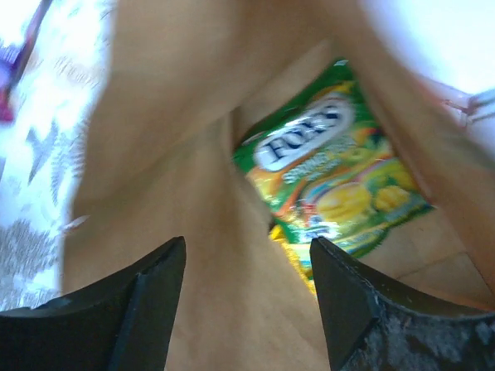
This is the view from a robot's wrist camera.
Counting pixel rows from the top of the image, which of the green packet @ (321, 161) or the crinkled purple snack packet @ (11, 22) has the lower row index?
The crinkled purple snack packet.
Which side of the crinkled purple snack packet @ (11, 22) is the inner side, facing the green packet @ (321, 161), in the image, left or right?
Right.
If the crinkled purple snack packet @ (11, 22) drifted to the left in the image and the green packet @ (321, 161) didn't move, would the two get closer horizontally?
No.
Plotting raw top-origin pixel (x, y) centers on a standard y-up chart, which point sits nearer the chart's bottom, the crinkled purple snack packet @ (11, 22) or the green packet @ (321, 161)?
The crinkled purple snack packet.
